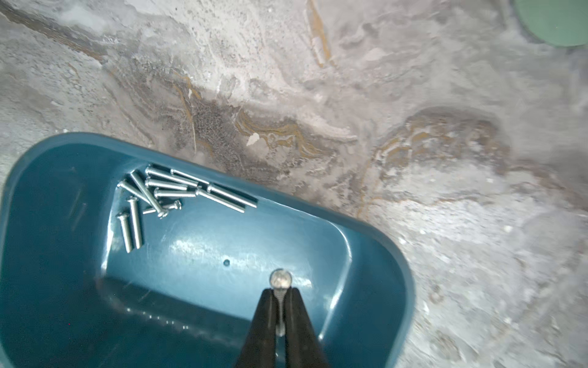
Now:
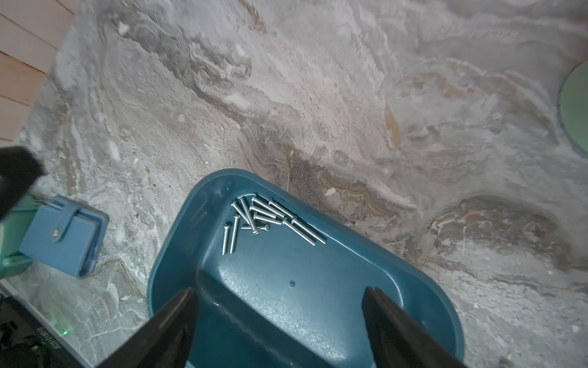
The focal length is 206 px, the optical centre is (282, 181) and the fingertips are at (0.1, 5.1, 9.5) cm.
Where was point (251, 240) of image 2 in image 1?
[162, 223]
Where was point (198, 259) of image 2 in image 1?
[95, 267]
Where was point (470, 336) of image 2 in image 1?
[418, 262]
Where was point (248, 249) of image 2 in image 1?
[161, 235]
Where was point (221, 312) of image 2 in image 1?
[146, 317]
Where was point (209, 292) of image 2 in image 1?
[123, 300]
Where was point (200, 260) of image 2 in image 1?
[98, 266]
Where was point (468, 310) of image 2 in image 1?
[415, 237]
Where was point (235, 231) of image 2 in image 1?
[137, 219]
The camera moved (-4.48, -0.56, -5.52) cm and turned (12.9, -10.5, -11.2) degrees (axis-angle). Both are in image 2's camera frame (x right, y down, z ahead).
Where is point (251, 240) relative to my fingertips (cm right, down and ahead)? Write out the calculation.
In image 1: (162, 223)
Lens distortion: small
Without the rotation = (162, 223) rotated by (-12.9, 10.5, 11.2) degrees = (193, 247)
Shift in x = 193 - 251 = -58 px
Pixels from centre = 193 - 282 = -89 px
Depth = (focal length * move right - pixels from centre * move ahead) / shift = (206 * (-4.48) - (-89) * (-5.52)) / (-58) = (-922.88 - 491.28) / (-58) = -1414.16 / (-58) = 24.4 cm
Right of the camera ~ -3.7 cm
Down from the camera ~ 6.4 cm
Offset = (right, down, depth) - fingertips = (-3.7, 6.4, 24.4) - (0.1, 5.1, 9.5) = (-3.8, 1.3, 14.9) cm
Is that point where the fingertips would close? no
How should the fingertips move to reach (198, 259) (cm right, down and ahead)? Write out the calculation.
In image 1: (95, 267)
Lens distortion: small
Without the rotation = (95, 267) rotated by (-12.9, 10.5, 11.2) degrees = (125, 275)
Shift in x = 125 - 198 = -73 px
Pixels from centre = 125 - 282 = -157 px
Depth = (focal length * move right - pixels from centre * move ahead) / shift = (206 * (-4.48) - (-157) * (-5.52)) / (-73) = (-922.88 - 866.64) / (-73) = -1789.52 / (-73) = 24.5 cm
Right of the camera ~ -10.0 cm
Down from the camera ~ 8.7 cm
Offset = (right, down, depth) - fingertips = (-10.0, 8.7, 24.5) - (0.1, 5.1, 9.5) = (-10.1, 3.6, 15.0) cm
Is that point where the fingertips would close? no
